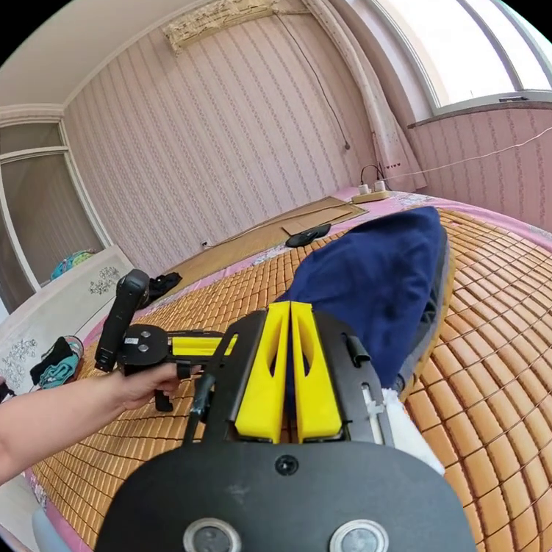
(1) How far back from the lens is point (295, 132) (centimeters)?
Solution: Maybe 145.2 cm.
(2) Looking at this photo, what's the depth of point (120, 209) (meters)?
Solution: Roughly 1.663 m.
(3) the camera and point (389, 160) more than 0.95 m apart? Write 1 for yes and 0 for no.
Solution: 1
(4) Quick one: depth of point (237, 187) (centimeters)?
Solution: It's roughly 164.6 cm from the lens.
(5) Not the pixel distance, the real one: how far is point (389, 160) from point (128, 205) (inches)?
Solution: Around 89.8 in, point to point.
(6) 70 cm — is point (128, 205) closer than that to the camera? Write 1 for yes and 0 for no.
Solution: 0
